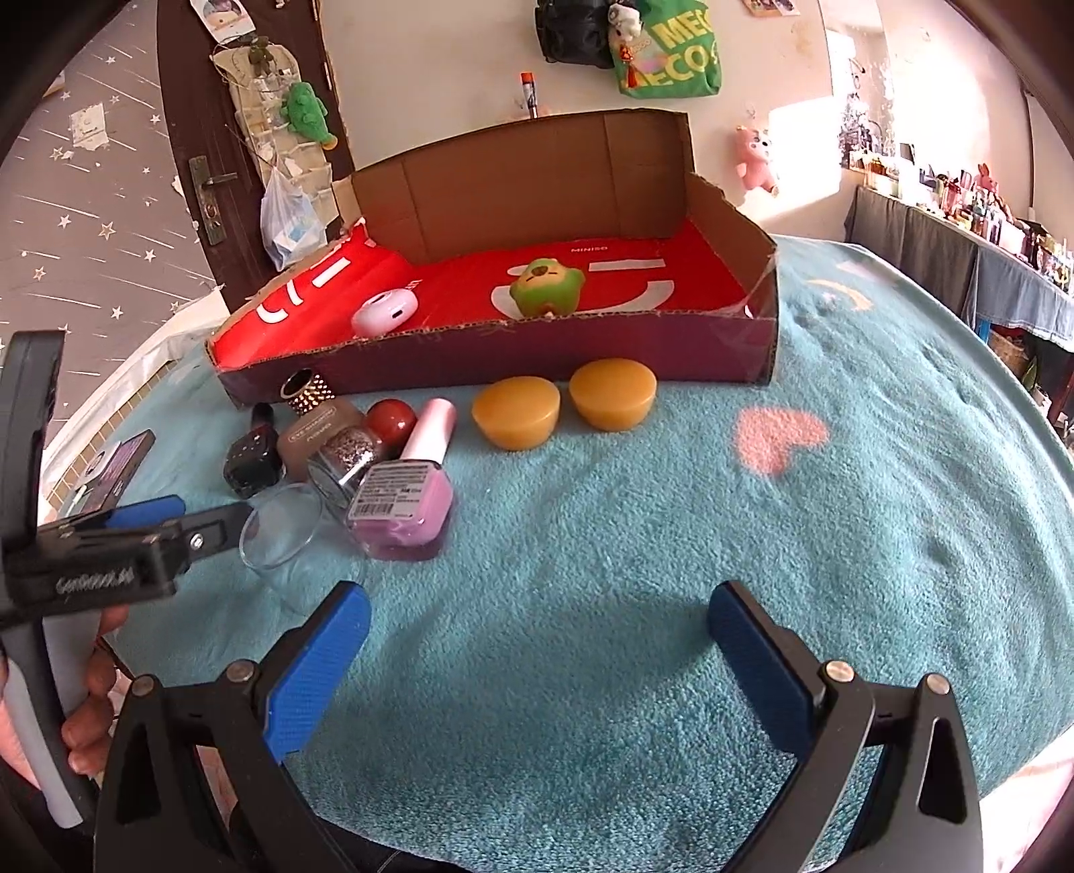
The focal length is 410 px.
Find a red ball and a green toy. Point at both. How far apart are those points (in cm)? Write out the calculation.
Red ball: at (389, 420), depth ≈ 17.6 cm
Green toy: at (546, 289), depth ≈ 22.5 cm
Difference in the image plane ≈ 10.9 cm
Depth difference = 22.5 − 17.6 = 4.9 cm
Total distance = √(difference in the image plane² + depth difference²) = √(10.9² + 4.9²) = 12.0 cm
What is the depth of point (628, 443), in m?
0.168
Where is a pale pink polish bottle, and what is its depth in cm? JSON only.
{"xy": [397, 514], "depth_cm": 13.5}
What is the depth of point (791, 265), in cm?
30.4
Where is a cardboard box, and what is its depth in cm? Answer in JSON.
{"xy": [602, 192], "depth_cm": 33.4}
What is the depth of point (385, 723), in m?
0.100
